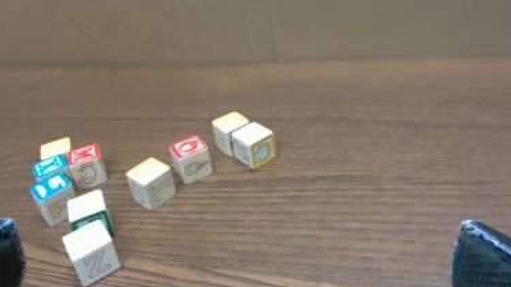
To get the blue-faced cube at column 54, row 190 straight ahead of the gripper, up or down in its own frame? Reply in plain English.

To aim directly at the blue-faced cube at column 54, row 190, the end effector must shift, in its own frame, down.

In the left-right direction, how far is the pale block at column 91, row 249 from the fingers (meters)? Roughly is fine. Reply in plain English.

The side-to-side move that centers the gripper on the pale block at column 91, row 249 is 0.11 meters left.

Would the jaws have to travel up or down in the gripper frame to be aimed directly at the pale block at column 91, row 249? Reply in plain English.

To aim directly at the pale block at column 91, row 249, the end effector must shift, in its own frame, down.

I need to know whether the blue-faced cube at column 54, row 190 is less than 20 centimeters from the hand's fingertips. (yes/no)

no

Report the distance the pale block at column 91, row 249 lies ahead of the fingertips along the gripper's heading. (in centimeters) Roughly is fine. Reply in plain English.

Ignoring sideways offset, the pale block at column 91, row 249 is ahead of the fingertips along the approach axis by 17 centimeters.

